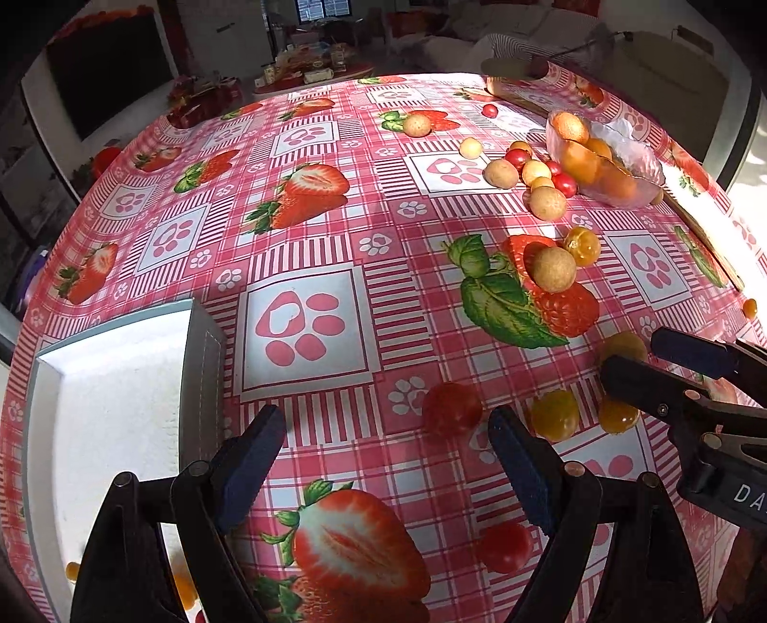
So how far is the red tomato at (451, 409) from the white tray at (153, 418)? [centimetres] 15.6 cm
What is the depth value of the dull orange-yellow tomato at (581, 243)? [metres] 0.142 m
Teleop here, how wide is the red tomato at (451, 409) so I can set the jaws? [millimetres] 24 mm
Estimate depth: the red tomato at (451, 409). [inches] 4.2 in
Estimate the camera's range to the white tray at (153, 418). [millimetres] 121 mm
